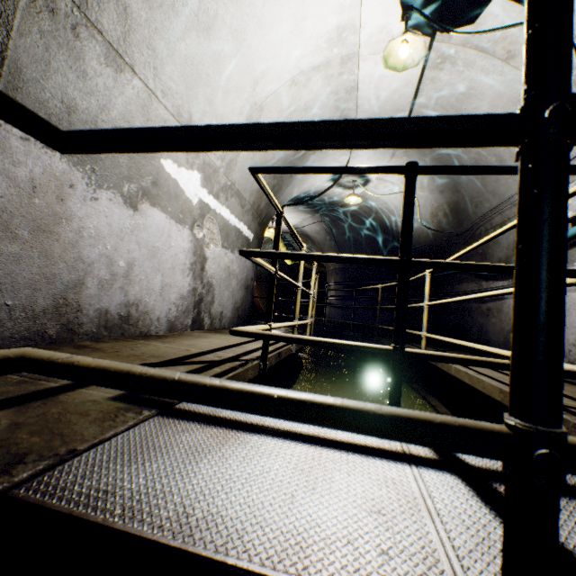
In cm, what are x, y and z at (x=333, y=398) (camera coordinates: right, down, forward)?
(7, 17, 45)

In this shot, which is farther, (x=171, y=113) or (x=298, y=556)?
(x=171, y=113)

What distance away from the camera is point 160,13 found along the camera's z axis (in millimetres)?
2371

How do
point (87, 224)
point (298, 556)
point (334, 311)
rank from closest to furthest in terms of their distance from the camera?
point (298, 556)
point (87, 224)
point (334, 311)

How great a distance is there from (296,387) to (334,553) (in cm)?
447

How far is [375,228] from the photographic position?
8.91 metres

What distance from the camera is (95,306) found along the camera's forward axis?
2.37 meters

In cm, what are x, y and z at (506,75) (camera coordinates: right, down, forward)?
(261, -254, 344)

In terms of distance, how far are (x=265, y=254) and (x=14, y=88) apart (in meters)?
1.75

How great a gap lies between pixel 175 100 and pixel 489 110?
13.4ft

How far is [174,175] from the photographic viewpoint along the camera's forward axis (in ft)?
10.3

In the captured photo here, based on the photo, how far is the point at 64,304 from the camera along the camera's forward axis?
2.11 m

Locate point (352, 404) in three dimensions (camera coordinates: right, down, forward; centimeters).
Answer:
(10, 18, 44)

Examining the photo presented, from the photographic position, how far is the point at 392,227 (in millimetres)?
8320

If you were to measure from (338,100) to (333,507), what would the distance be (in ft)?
17.3

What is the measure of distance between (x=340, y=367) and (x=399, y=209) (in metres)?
4.52

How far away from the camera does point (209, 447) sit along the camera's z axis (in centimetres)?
84

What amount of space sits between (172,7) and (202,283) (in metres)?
2.82

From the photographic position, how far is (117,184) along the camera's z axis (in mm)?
2453

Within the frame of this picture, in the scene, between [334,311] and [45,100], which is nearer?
[45,100]

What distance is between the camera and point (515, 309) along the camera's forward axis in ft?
1.36

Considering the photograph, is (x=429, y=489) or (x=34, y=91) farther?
(x=34, y=91)

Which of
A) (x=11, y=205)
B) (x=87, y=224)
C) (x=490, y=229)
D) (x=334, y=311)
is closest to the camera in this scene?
(x=11, y=205)
